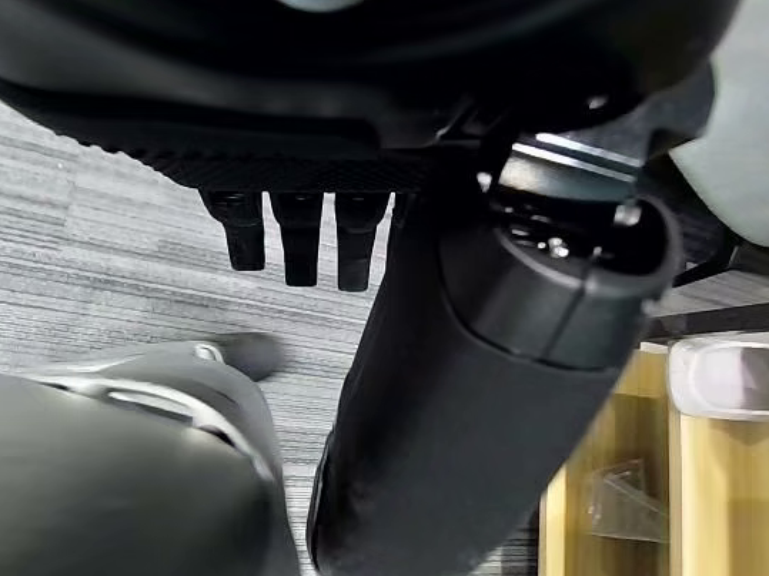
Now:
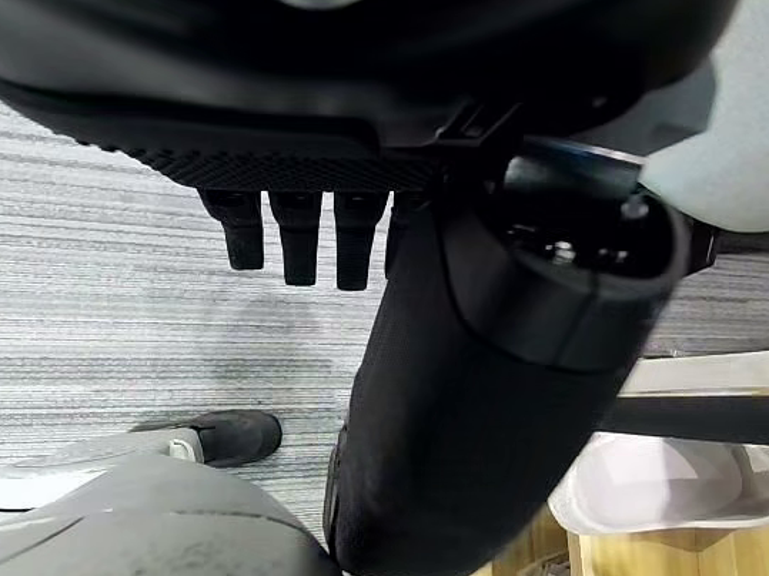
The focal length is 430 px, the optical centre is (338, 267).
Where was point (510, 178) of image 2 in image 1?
moved
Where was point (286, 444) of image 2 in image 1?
hidden
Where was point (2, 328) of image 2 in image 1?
[176, 209]
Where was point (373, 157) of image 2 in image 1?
on the gripper
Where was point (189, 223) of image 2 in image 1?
hidden
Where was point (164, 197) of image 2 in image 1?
hidden
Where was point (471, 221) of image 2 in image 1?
on the gripper
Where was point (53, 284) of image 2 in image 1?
hidden
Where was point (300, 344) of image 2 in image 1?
hidden
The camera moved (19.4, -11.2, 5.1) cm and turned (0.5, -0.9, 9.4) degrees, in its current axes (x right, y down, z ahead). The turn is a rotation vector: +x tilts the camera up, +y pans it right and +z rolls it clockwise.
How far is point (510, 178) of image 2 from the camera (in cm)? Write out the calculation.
Same point in image 1: it moved, so can't triangulate
Depth ≈ 6.1 cm
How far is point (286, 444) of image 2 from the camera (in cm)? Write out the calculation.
Same point in image 1: hidden, so can't triangulate
Depth ≈ 55.8 cm
